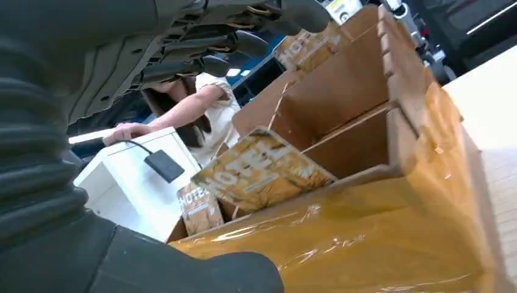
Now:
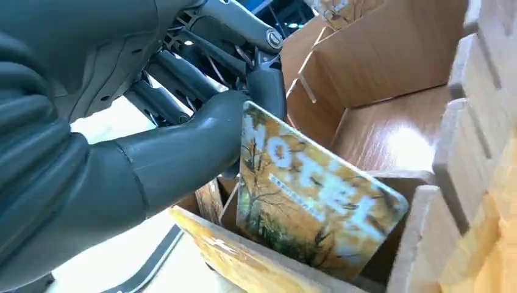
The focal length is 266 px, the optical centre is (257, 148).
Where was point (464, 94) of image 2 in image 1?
moved
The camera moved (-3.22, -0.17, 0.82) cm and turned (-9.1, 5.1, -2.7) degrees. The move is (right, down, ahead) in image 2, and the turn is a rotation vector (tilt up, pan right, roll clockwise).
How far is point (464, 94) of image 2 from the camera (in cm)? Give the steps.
Same point in image 1: it moved, so can't triangulate
Depth: about 6.7 cm
